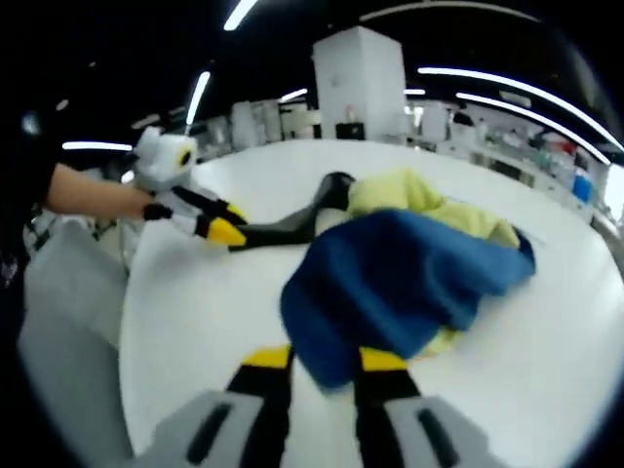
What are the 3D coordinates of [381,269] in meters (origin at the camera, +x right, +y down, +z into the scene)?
(0.037, 0.010, 0.120)

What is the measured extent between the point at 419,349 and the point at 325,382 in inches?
2.46

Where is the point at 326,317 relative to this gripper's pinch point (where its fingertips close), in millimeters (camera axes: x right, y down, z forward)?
(-7, -12, 6)

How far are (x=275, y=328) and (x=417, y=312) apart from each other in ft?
0.349

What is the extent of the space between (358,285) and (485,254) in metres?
0.089

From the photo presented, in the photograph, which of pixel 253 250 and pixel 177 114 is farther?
pixel 177 114

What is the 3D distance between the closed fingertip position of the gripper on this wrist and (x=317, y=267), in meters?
0.048

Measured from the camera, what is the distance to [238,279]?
0.204 m

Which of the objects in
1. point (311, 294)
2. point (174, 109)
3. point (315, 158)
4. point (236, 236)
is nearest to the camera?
point (311, 294)

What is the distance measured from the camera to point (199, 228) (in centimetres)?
21.5

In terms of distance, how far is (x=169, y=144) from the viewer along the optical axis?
16.9cm

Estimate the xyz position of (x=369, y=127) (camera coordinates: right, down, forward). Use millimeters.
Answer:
(640, -1663, 2275)

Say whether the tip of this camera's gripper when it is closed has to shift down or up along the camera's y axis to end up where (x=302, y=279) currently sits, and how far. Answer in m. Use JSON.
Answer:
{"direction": "up", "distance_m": 0.036}

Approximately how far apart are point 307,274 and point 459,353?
131 millimetres

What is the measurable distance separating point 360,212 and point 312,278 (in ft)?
0.186

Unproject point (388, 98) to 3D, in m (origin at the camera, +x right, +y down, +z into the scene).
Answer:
(0.982, -2.229, 2.212)

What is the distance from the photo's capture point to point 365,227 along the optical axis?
0.392ft

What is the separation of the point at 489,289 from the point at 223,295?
222 mm

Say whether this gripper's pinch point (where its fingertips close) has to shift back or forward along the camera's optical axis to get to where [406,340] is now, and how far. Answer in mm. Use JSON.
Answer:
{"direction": "back", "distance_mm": 23}

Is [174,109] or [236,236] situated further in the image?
[174,109]

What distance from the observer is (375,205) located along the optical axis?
5.43 inches

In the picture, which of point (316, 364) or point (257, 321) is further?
point (257, 321)

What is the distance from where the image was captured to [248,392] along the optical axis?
2.58 inches

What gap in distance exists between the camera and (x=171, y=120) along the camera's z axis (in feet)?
11.578

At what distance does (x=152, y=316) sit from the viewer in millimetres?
159

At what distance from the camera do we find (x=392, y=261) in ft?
0.380

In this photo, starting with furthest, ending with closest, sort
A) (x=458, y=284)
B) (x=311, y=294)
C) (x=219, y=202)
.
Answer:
1. (x=219, y=202)
2. (x=311, y=294)
3. (x=458, y=284)
